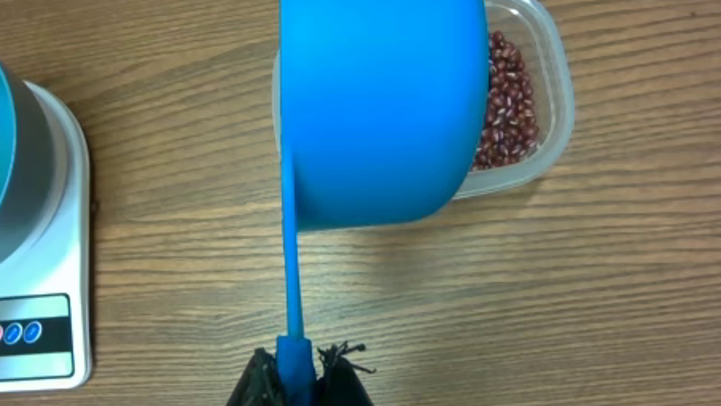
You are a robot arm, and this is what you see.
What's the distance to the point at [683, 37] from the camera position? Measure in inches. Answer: It's roughly 14.1 in from the lens.
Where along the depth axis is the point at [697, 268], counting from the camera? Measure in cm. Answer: The point at [697, 268] sits about 33.3 cm away.
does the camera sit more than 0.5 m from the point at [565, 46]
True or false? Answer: false
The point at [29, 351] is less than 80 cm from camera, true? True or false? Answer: true
